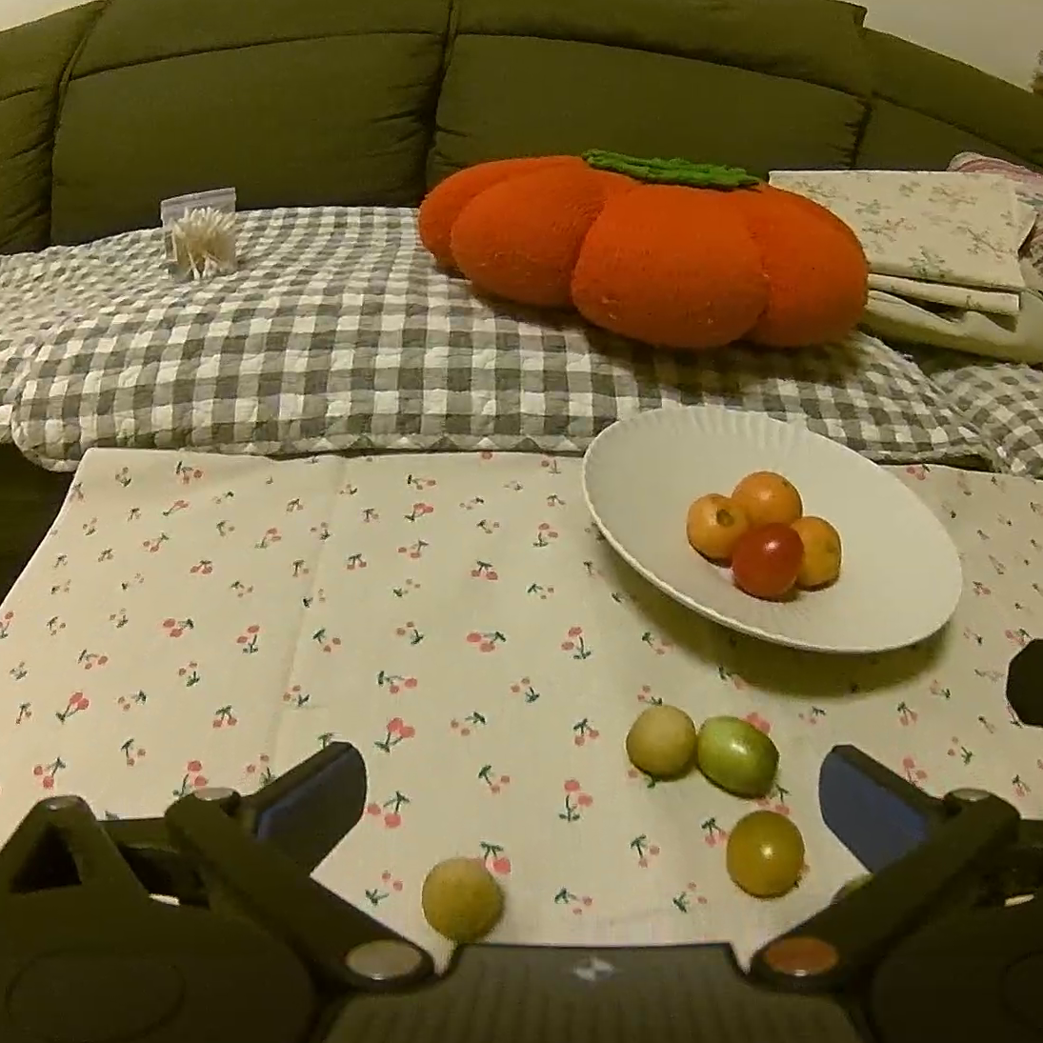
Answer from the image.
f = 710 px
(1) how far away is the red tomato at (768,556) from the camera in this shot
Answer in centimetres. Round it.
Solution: 34 cm
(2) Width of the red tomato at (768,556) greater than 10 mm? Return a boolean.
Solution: true
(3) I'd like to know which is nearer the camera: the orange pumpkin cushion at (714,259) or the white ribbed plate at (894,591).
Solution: the white ribbed plate
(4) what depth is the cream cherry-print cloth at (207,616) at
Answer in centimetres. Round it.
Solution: 31 cm
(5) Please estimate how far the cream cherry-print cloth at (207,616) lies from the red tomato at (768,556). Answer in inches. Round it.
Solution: 11 in
